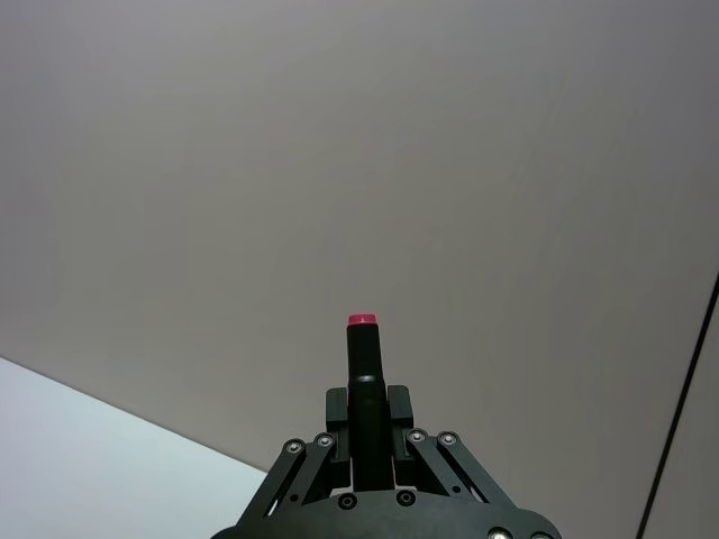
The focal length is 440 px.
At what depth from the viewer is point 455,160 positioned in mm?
372

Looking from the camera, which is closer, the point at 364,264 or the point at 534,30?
the point at 534,30

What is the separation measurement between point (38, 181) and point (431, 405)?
1.851ft

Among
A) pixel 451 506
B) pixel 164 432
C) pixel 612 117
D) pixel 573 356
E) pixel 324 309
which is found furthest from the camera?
pixel 164 432

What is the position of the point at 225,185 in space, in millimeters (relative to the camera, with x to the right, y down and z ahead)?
(-139, -89, 468)

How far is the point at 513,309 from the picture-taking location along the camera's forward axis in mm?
374

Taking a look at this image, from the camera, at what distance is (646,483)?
35.6 cm

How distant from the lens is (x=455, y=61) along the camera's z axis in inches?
14.13

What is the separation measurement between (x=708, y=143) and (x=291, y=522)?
14.08 inches

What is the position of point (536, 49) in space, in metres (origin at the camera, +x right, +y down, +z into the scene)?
(0.137, -0.168, 0.335)

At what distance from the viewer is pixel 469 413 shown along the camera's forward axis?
406 mm

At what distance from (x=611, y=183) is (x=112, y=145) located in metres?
0.515

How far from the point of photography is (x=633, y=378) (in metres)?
0.346

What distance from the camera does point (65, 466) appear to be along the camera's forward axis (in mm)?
468

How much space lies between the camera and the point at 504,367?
0.385 m

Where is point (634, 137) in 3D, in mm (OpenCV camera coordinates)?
(202, -96, 319)

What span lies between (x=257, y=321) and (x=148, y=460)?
0.655ft

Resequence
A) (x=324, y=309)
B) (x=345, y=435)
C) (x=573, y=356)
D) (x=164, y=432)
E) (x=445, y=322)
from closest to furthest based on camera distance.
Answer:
(x=345, y=435)
(x=573, y=356)
(x=445, y=322)
(x=324, y=309)
(x=164, y=432)

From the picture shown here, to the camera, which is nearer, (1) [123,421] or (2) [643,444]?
(2) [643,444]

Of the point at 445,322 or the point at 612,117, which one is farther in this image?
the point at 445,322

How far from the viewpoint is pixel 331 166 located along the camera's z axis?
0.418 m

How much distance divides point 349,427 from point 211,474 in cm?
41.1

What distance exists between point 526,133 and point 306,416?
0.352m
